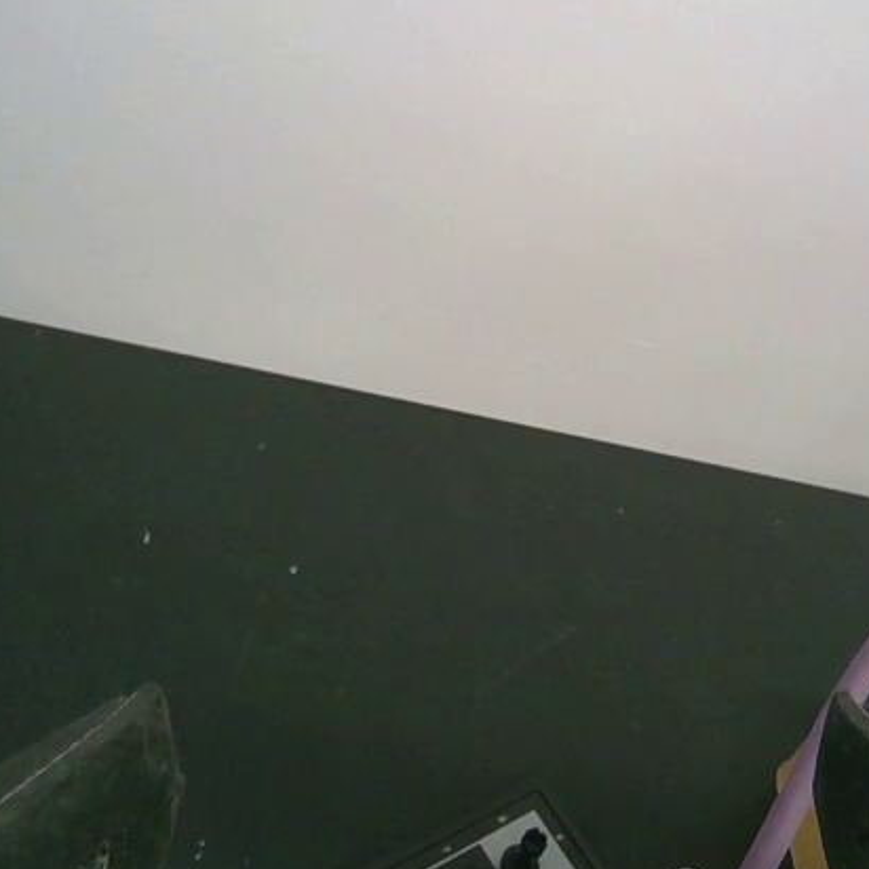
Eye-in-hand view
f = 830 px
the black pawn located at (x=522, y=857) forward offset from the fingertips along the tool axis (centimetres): 17.8
